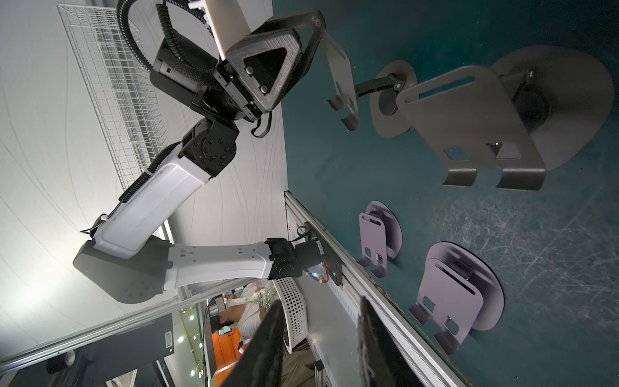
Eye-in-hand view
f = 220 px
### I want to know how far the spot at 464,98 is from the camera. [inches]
4.7 inches

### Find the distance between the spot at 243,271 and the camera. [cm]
44.7 centimetres

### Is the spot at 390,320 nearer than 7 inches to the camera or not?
no

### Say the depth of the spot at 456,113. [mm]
130 millimetres

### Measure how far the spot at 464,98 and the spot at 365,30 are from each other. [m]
0.244 metres

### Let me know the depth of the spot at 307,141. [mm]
547 millimetres

